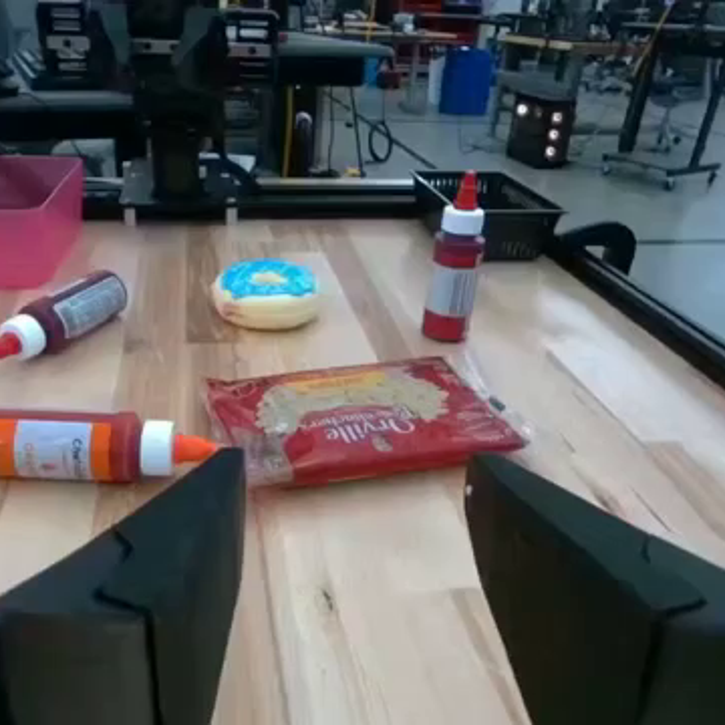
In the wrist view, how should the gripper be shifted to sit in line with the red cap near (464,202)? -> right by 4.0 inches and up by 0.1 inches
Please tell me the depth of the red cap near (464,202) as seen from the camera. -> 17.6 inches
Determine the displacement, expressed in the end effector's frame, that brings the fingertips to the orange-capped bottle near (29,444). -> left by 5.5 inches, down by 3.5 inches and forward by 7.3 inches
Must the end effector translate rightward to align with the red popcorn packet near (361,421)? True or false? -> true
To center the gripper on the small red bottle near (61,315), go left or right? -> left
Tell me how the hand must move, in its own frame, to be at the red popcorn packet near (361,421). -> right by 0.9 inches, down by 3.9 inches and forward by 9.0 inches
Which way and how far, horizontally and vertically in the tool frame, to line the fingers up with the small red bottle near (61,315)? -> left by 6.6 inches and down by 2.6 inches
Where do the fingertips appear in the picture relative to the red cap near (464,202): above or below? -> below
